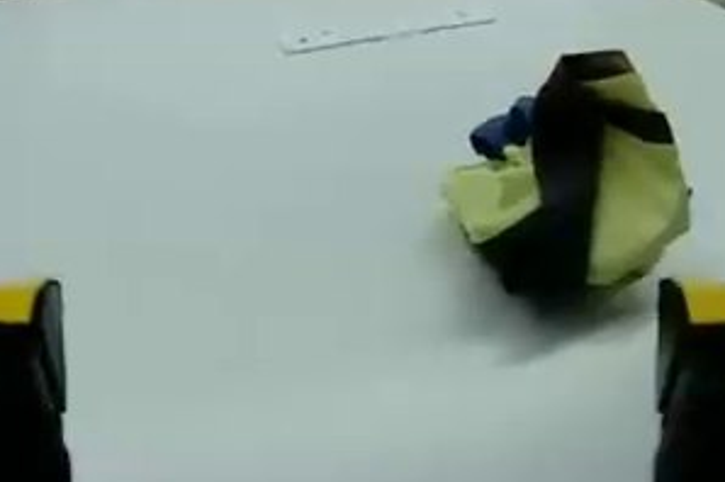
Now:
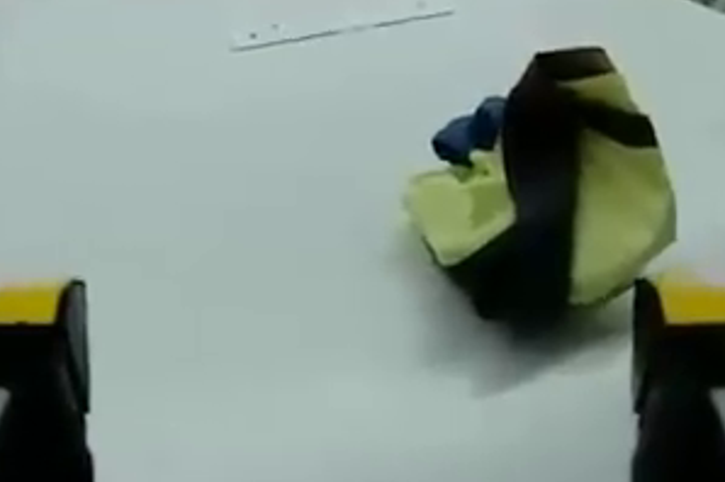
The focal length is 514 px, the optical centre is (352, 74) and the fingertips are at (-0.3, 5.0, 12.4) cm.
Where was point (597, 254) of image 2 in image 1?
[613, 239]
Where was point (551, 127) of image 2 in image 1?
[574, 123]
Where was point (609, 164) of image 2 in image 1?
[627, 157]
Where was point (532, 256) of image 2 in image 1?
[555, 239]
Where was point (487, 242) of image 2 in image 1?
[515, 222]
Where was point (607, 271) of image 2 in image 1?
[622, 256]
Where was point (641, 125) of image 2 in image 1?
[657, 122]
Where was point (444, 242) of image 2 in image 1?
[475, 222]
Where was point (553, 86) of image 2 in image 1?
[577, 85]
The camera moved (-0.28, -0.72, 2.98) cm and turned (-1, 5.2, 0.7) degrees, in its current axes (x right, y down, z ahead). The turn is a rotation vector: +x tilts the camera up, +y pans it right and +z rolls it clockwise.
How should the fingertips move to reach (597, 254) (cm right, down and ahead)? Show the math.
Same point in image 1: (613, 239)
Lens distortion: too large to triangulate
Estimated depth ≈ 22.8 cm
Right of the camera ≈ 12.4 cm
Down from the camera ≈ 9.1 cm
From the fingertips = (right, down, depth) − fingertips = (12.4, 9.1, 22.8) − (-0.3, 5.0, 12.4) = (12.7, 4.1, 10.4) cm
Between the fingers? no
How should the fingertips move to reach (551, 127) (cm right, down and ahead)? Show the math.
Same point in image 1: (574, 123)
Lens distortion: too large to triangulate
Estimated depth ≈ 25.0 cm
Right of the camera ≈ 10.2 cm
Down from the camera ≈ 2.7 cm
From the fingertips = (right, down, depth) − fingertips = (10.2, 2.7, 25.0) − (-0.3, 5.0, 12.4) = (10.5, -2.3, 12.6) cm
Between the fingers? no
